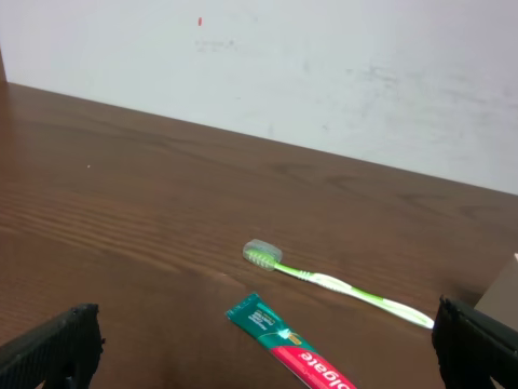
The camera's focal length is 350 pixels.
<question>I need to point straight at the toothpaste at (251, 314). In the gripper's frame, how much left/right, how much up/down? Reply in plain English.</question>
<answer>The sideways and vertical offset from the gripper's axis to the toothpaste at (251, 314) is 0.6 cm to the left and 14.5 cm down.</answer>
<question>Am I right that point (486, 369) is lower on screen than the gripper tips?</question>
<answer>Yes.</answer>
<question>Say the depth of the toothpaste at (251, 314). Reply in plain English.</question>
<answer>It's 29.1 cm away.</answer>
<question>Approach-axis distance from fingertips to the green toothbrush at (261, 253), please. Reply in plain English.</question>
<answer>Roughly 22.2 cm.</answer>
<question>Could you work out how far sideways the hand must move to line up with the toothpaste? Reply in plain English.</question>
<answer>I'd say 0.6 cm to the left.</answer>
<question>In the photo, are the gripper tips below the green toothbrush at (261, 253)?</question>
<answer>Yes.</answer>
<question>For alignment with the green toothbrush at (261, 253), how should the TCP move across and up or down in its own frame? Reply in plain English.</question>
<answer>It's 0.2 cm to the right and 13.7 cm down in the gripper's frame.</answer>
